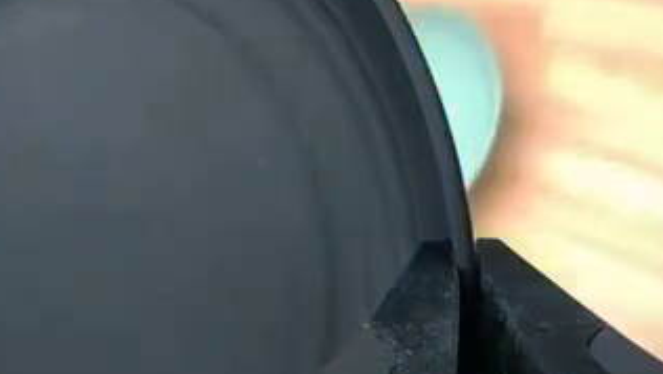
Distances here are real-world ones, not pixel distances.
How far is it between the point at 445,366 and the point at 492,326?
0.02 m

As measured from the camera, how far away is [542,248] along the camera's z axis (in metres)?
0.45

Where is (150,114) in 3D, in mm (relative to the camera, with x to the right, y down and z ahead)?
(-36, -15, 140)

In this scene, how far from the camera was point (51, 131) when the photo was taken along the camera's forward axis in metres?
0.15

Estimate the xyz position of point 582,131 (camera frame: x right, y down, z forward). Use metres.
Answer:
(0.172, -0.038, 0.451)

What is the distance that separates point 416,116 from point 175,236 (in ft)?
0.18

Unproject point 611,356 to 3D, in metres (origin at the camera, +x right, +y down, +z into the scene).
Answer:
(0.028, 0.017, 0.066)

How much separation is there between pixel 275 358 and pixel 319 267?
0.02 metres

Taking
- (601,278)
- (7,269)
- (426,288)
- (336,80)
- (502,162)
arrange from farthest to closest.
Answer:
(502,162) > (601,278) > (7,269) > (336,80) > (426,288)

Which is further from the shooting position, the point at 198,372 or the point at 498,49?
the point at 498,49

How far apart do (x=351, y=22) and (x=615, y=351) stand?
0.248ft

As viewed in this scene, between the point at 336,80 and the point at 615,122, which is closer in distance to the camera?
the point at 336,80

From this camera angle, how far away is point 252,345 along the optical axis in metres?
0.13

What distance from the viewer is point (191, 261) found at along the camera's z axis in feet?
0.45

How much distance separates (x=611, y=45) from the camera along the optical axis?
452 millimetres

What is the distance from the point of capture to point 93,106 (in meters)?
0.14

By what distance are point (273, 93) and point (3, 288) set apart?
7.3 cm

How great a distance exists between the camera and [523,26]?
509mm

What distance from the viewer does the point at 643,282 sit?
1.298 ft

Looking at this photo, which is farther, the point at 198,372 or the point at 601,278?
the point at 601,278

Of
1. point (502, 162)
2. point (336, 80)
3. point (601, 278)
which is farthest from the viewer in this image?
point (502, 162)

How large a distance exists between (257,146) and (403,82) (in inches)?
1.34

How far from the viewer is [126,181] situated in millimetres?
143
